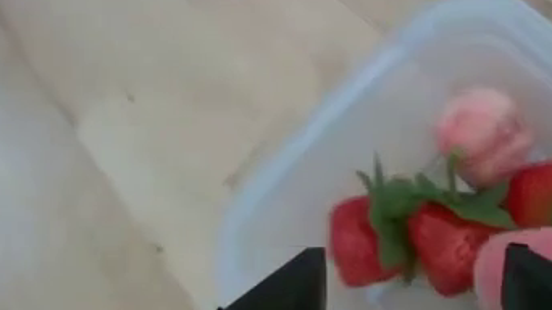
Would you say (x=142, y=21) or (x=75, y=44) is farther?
(x=75, y=44)

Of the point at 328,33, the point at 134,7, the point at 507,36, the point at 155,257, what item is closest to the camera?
the point at 507,36

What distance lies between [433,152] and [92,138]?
0.186 meters

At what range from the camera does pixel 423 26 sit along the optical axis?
20.4 centimetres

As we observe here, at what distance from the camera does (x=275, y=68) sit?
239 millimetres

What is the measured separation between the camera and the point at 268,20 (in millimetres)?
248

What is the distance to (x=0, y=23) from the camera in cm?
36.5

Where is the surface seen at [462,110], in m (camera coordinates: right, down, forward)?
(0.060, -0.014, 0.161)

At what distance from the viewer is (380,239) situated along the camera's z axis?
161 millimetres

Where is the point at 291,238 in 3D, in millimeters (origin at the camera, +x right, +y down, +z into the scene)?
(7, 34, 216)

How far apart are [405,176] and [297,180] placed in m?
0.048

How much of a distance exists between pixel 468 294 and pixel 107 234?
0.180m

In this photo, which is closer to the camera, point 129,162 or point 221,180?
point 221,180

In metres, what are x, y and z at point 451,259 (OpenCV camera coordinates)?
(0.052, 0.031, 0.147)

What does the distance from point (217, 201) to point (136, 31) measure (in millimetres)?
112

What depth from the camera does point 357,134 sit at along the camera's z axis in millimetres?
209

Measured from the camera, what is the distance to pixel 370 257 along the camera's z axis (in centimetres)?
16.2

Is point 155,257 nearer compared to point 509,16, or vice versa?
point 509,16

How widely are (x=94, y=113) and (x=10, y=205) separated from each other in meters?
0.075

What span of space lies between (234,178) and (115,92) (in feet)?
0.314

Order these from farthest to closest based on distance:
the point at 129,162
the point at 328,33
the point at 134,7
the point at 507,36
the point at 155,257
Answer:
the point at 134,7 → the point at 129,162 → the point at 155,257 → the point at 328,33 → the point at 507,36

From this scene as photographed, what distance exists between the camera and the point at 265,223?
0.224 meters

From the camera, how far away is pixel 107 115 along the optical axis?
29.2 cm
